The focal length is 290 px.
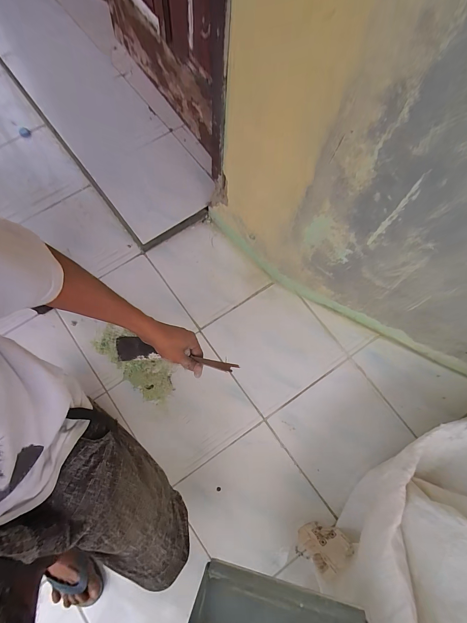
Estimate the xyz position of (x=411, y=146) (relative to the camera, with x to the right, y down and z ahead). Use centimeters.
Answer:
(23.7, -21.0, 46.0)

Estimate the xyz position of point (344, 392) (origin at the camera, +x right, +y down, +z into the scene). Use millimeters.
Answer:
(294, 232, 773)

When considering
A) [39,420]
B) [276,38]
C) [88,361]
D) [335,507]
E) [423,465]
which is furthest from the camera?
[88,361]

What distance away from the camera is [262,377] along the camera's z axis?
76.7 centimetres

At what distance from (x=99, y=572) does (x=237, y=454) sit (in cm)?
41.9

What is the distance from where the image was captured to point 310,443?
713 millimetres

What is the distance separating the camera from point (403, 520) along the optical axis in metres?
0.488

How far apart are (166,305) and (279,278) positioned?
334 mm

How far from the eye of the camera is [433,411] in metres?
0.762

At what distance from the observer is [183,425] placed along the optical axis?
70.5cm

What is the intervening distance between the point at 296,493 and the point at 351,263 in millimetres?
562

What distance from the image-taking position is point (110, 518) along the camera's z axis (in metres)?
0.385

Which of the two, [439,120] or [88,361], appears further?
[88,361]

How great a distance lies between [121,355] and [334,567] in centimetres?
62.1

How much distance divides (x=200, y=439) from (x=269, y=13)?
2.449 feet

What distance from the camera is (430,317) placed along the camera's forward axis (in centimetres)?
69.8

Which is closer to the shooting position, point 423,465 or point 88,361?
point 423,465

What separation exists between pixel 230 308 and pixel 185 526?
0.558 m

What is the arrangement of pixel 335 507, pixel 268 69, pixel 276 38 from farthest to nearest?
1. pixel 335 507
2. pixel 268 69
3. pixel 276 38

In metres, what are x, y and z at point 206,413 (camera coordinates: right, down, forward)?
(-0.075, 0.280, 0.720)

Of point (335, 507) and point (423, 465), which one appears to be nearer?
point (423, 465)

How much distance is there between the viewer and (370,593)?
1.417ft

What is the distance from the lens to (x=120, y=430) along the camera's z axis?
0.521 metres
